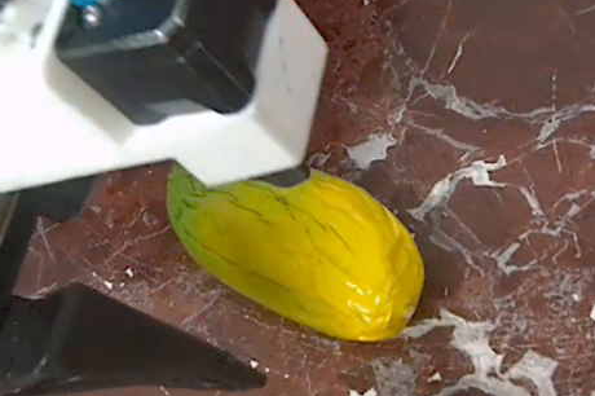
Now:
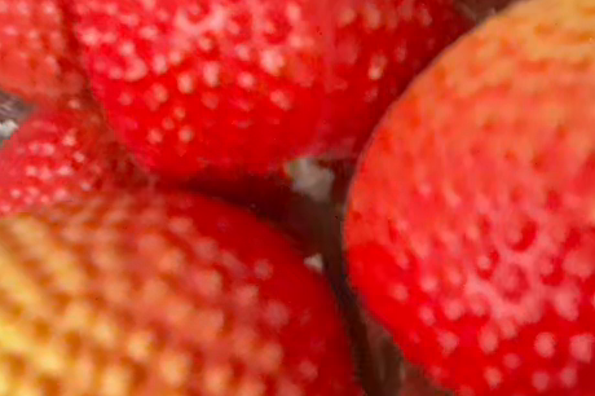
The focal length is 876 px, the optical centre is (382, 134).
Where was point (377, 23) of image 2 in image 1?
moved
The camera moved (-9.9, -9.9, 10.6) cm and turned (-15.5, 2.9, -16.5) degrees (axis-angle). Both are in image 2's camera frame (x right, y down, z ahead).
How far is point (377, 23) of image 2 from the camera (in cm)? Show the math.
Same point in image 1: it moved, so can't triangulate
Depth ≈ 8.0 cm
